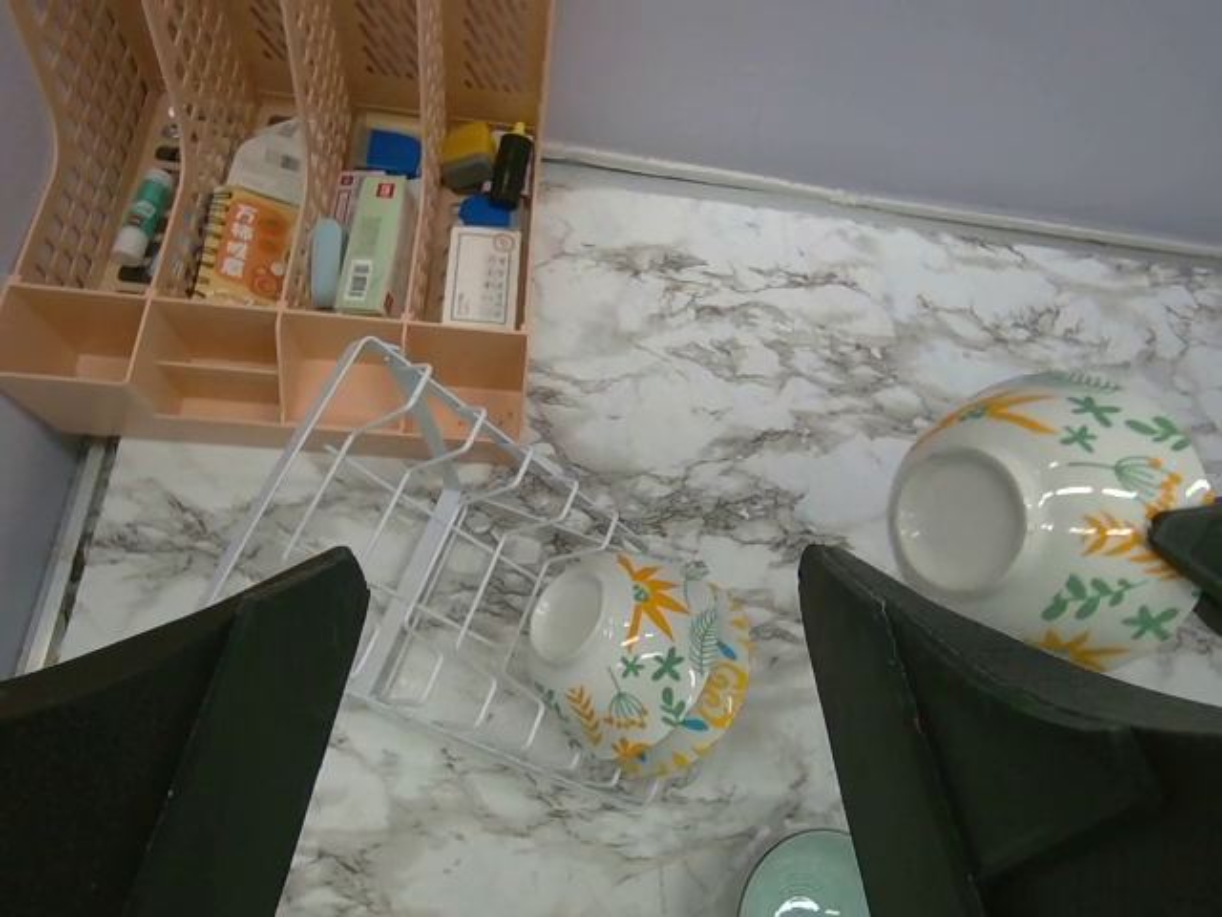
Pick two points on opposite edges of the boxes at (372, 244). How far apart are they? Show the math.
True size ≈ 4.1 cm
Edge pixels: (348, 239), (406, 251)
Size in pixels = √((406 − 348)² + (251 − 239)²) = 59 px
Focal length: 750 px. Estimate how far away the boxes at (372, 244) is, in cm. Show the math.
Depth = focal length × true size ÷ size in pixels = 750 × 4.1 ÷ 59 = 52.1 cm
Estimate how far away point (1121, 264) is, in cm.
75.6
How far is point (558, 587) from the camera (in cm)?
40.9
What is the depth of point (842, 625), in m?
0.121
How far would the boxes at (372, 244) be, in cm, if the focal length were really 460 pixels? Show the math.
Depth = focal length × true size ÷ size in pixels = 460 × 4.1 ÷ 59 = 32.0 cm
